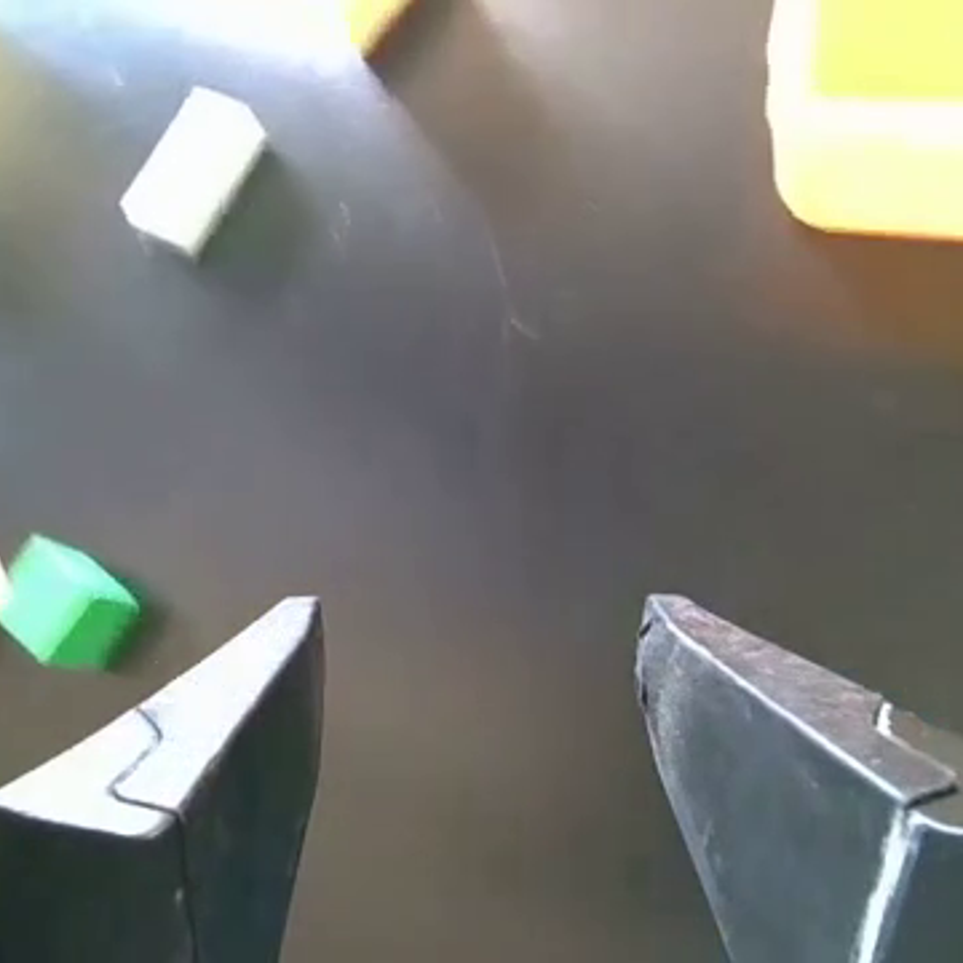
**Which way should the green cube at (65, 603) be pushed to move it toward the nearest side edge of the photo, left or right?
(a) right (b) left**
(b) left

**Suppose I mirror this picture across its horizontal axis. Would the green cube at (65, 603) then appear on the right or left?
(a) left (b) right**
(a) left

